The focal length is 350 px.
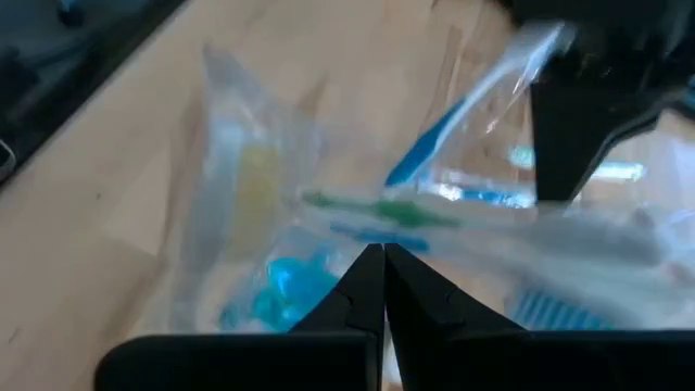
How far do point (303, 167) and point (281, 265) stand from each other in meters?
0.071

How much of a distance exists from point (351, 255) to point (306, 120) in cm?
10.8

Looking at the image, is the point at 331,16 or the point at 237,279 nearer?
the point at 237,279

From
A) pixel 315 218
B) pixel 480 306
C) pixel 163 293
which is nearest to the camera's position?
pixel 480 306

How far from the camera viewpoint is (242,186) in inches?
8.99

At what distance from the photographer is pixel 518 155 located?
329 mm

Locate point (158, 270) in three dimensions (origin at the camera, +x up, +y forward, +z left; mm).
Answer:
(-42, 193, 109)

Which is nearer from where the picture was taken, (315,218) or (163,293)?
(163,293)

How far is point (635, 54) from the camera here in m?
0.161

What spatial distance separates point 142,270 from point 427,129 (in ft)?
0.764

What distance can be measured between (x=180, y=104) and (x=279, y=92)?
0.070 metres

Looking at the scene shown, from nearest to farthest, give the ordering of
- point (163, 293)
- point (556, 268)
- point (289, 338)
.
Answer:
point (289, 338)
point (163, 293)
point (556, 268)

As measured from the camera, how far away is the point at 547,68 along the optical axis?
0.180 meters

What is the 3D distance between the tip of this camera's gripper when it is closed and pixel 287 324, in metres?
0.116

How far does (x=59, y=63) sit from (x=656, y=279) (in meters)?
0.502

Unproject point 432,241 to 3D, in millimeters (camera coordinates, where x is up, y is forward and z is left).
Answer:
(-35, 260, -58)

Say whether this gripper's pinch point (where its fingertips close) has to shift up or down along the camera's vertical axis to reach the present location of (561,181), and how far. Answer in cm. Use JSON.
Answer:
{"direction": "up", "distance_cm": 2.6}

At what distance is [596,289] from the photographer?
11.64 inches

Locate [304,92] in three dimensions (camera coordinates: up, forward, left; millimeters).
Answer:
(80, 275, 39)

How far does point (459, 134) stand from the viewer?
1.036 ft

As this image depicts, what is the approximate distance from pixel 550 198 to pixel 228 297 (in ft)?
0.630

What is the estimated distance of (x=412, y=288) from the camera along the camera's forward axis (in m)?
0.074

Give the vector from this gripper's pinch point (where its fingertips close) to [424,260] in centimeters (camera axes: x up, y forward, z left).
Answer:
(-2.8, 14.3, -3.9)

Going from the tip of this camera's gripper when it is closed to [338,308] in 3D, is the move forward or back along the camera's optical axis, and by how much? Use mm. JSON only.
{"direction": "back", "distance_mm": 44}

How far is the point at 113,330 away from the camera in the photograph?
0.175m

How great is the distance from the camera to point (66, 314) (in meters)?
0.172

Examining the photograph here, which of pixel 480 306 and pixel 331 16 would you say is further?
pixel 331 16
